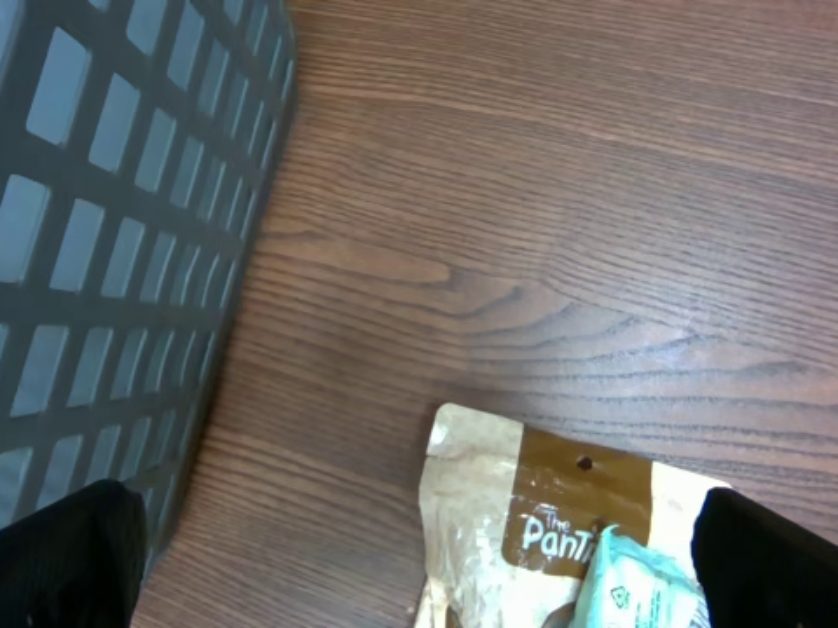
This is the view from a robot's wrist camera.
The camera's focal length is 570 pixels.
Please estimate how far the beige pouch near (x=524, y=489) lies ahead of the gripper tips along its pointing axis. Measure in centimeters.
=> ~13.3 centimeters
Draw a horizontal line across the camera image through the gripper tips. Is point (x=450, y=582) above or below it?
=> below
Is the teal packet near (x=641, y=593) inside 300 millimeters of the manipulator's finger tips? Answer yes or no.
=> yes
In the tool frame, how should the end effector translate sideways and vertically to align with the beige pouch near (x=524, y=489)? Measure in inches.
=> 2.1 inches right and 4.7 inches down
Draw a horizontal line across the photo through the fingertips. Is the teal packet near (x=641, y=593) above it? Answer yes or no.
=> no
